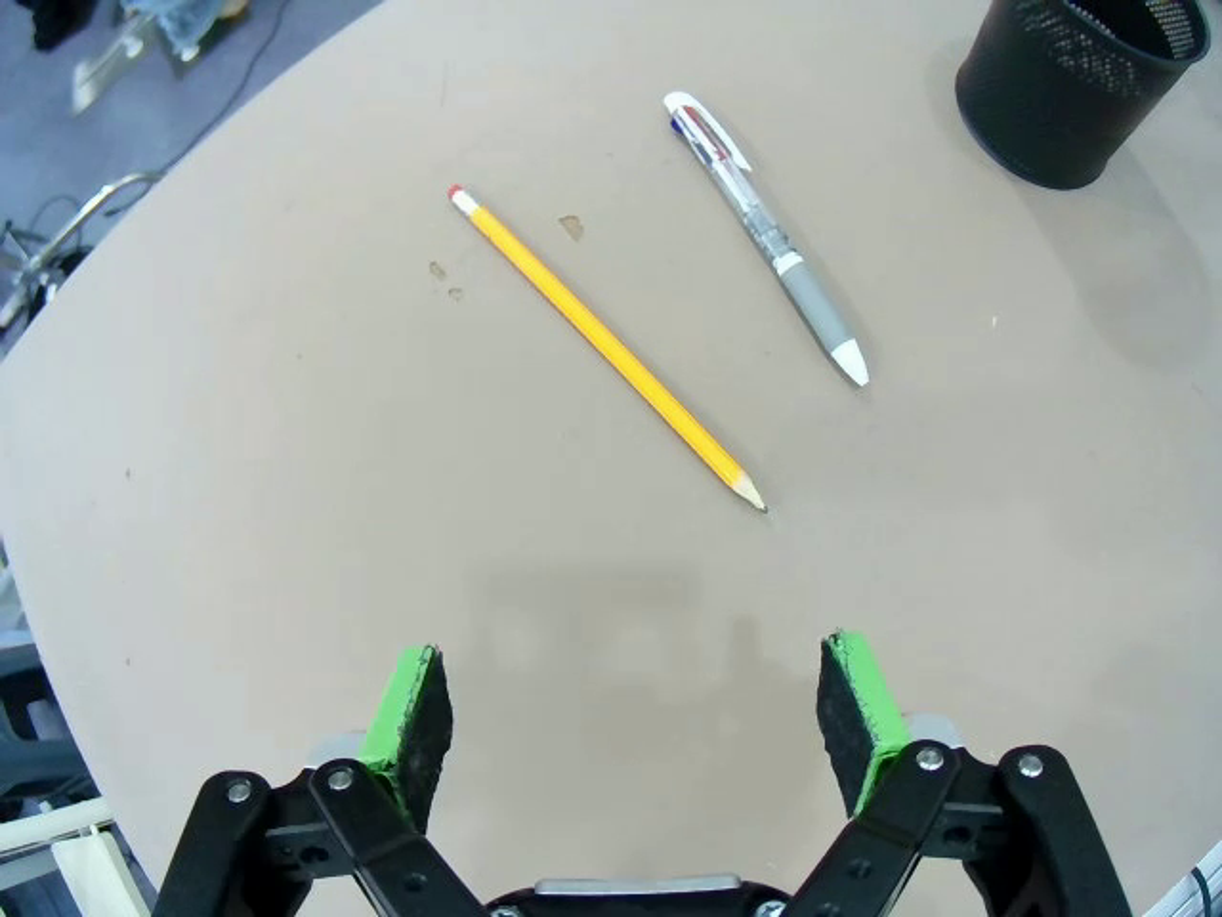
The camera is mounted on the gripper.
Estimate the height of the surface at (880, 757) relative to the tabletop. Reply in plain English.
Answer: Its height is 14 centimeters.
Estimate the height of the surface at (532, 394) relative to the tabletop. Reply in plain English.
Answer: It's 0 centimeters up.
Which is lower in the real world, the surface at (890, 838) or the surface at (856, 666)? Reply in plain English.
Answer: It's the surface at (856, 666).
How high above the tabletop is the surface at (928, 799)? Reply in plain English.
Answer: Its height is 16 centimeters.
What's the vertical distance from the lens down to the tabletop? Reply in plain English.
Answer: The camera is at 25 centimeters.
